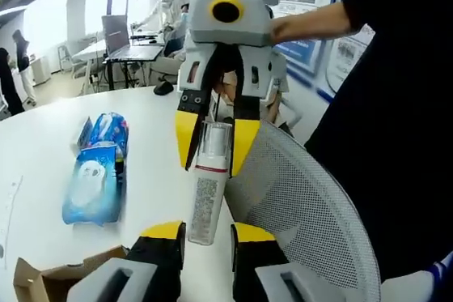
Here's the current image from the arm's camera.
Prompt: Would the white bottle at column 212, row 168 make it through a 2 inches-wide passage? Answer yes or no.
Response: Yes

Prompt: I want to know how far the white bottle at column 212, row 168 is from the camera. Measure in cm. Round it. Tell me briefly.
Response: The white bottle at column 212, row 168 lies at roughly 14 centimetres from the camera.

